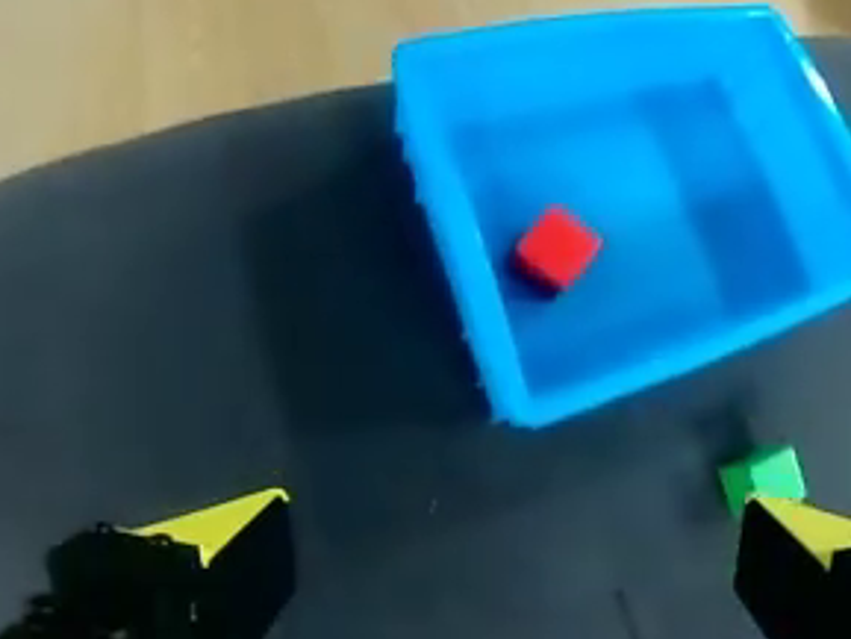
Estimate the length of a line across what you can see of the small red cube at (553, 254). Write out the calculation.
Real size: about 3.5 cm
Endpoints: (532, 282), (578, 221)
Apparent size = sqrt((578 - 532)^2 + (282 - 221)^2) = 76 px
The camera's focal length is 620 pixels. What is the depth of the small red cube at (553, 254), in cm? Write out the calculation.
Depth = focal length * real size / apparent size = 620 * 3.5 / 76 = 28.6 cm
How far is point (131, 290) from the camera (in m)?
0.263
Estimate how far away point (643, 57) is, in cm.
31.3
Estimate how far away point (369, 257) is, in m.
0.295
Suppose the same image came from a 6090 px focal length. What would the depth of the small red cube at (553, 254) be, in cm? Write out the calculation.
Depth = focal length * real size / apparent size = 6090 * 3.5 / 76 = 280.5 cm
